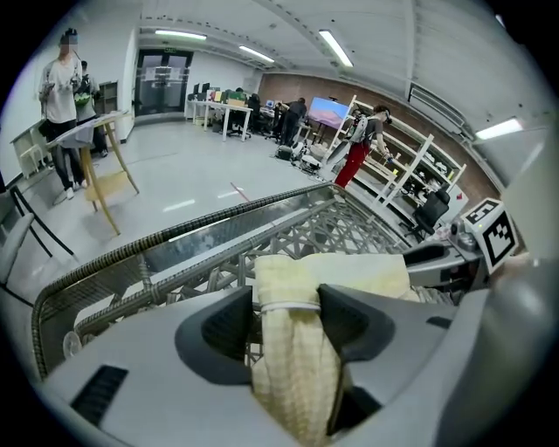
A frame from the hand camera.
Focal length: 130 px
Of the point at (401, 189) and the point at (342, 215), the camera is closer to the point at (342, 215).
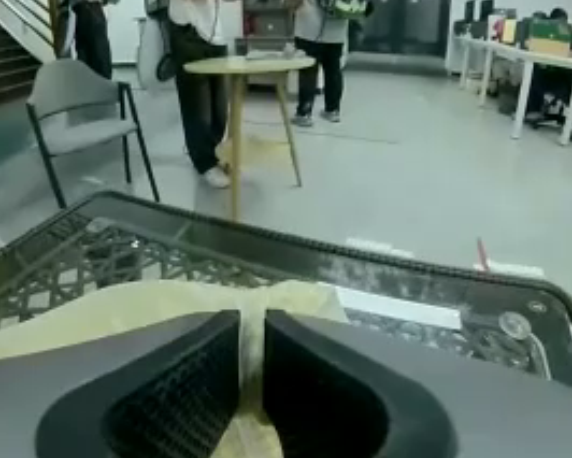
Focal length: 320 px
Of the point at (450, 108) and the point at (274, 226), the camera is closer to the point at (274, 226).
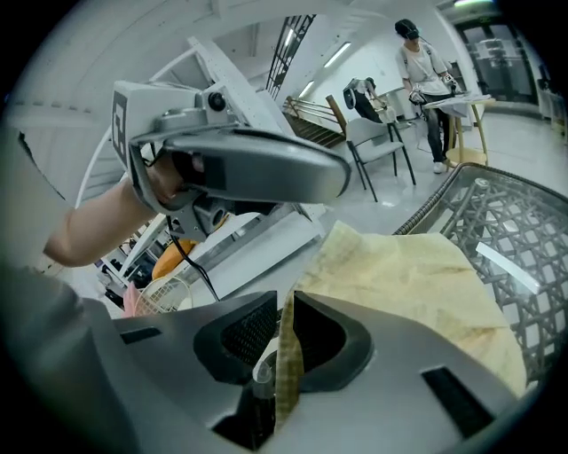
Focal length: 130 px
Of the point at (353, 184) and the point at (185, 236), the camera is closer to the point at (185, 236).
